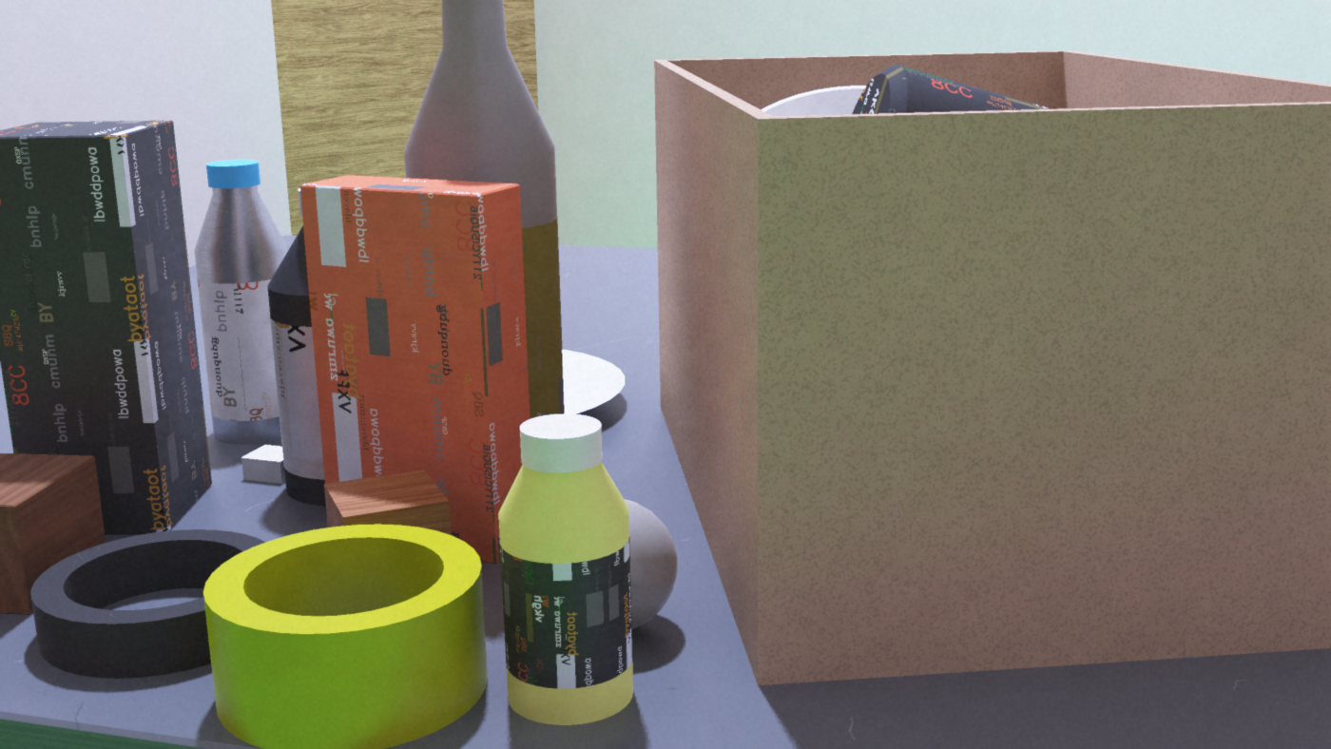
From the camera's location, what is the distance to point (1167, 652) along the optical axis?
1.900 feet

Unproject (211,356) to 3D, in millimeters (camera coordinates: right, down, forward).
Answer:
(-272, -11, 861)

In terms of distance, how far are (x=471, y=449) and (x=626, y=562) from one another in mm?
160

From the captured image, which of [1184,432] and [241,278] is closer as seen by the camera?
[1184,432]

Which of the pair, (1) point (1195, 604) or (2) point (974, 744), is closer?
(2) point (974, 744)

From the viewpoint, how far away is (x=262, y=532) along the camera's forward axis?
0.729 meters

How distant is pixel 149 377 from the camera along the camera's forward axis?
0.708m

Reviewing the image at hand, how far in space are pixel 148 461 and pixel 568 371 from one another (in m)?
0.325

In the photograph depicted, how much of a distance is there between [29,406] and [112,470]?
0.051 meters

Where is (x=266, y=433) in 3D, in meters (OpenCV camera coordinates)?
(-0.242, 0.036, 0.870)

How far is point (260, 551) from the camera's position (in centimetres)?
57.9

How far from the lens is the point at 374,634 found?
1.673ft

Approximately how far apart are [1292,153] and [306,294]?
46.4 cm

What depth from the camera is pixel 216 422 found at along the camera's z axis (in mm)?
874

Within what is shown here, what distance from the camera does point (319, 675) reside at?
20.06 inches

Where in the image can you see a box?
(421, 336)

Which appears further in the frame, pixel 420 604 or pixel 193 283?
pixel 193 283

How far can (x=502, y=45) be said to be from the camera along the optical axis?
0.709 m
